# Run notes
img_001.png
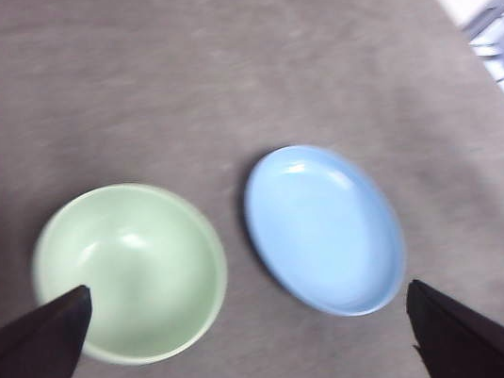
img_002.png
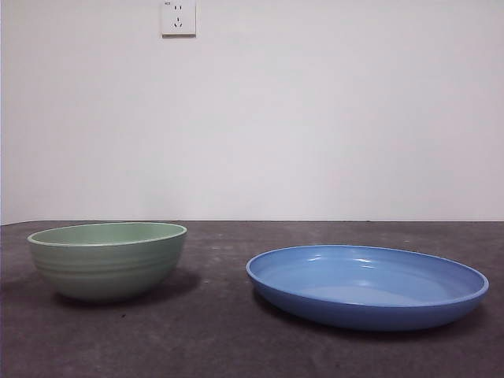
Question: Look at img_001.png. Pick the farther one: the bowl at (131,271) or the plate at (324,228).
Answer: The plate.

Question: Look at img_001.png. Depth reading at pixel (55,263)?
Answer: ~12.3 inches.

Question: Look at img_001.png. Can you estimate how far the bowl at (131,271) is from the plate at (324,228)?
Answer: ~8.8 inches.

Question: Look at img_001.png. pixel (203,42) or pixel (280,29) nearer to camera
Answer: Pixel (203,42).

